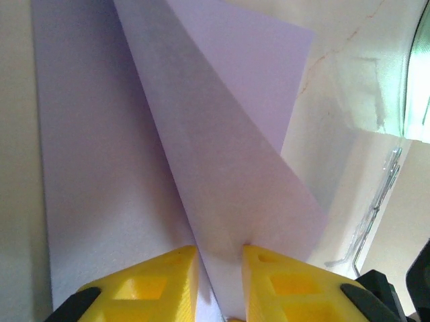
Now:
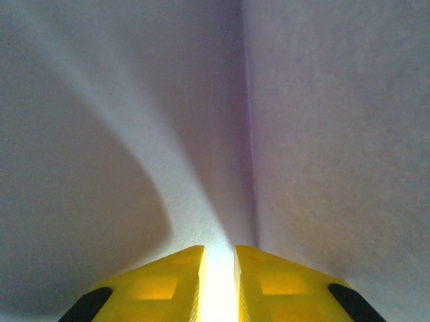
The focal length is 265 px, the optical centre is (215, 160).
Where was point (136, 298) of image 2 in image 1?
on the gripper
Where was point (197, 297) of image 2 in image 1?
on the gripper
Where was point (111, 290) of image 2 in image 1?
on the gripper
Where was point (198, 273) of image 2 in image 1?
on the gripper
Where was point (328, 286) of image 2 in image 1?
on the gripper
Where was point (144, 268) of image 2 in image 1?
on the gripper
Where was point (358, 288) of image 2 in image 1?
on the gripper
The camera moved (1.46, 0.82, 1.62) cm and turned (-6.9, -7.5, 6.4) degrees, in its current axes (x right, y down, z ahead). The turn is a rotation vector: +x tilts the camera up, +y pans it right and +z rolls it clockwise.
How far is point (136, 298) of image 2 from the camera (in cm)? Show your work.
In image 1: it moves with the camera, so can't triangulate
Depth: about 6.0 cm
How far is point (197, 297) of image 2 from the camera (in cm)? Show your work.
In image 1: it moves with the camera, so can't triangulate
Depth: about 6.4 cm
